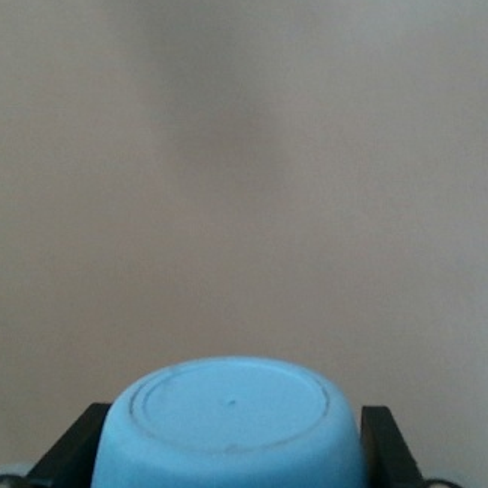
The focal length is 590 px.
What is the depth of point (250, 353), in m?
0.453
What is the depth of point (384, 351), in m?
0.429
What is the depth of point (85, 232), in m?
0.464
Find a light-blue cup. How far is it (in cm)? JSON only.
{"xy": [229, 470], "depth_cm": 10.6}
